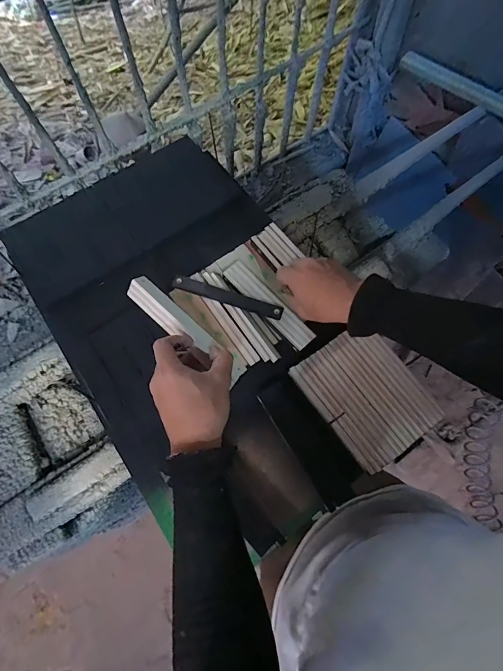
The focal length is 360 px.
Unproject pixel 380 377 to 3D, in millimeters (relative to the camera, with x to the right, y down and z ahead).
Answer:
(184, 61, 514)

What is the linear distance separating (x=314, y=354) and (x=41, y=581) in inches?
53.50

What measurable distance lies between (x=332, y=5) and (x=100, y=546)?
69.57 inches

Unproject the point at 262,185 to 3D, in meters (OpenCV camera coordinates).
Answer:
(0.037, -0.529, 1.267)

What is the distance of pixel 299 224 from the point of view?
751mm

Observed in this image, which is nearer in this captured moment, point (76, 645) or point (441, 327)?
point (441, 327)

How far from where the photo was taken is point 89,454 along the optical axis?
58.9 centimetres

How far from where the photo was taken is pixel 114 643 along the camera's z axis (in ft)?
3.919

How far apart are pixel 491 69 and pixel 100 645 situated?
1991 mm

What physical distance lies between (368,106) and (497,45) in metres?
0.353

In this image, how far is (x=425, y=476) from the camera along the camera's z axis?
4.258 feet

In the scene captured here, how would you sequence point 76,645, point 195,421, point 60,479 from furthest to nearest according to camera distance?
point 76,645, point 60,479, point 195,421

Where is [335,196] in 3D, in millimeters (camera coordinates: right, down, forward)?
(180, -299, 773)

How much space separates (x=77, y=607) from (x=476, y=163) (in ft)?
5.981

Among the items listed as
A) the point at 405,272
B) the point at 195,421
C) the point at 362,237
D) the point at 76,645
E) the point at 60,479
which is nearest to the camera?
the point at 195,421

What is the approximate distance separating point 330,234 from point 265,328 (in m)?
0.321

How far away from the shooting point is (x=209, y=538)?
302 mm

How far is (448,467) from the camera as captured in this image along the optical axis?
1270 millimetres

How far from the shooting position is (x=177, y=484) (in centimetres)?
32.6

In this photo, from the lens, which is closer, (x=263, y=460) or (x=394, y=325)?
(x=394, y=325)

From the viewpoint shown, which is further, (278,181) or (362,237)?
(278,181)

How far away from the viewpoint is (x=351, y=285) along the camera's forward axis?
0.419 m

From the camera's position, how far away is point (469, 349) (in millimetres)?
381
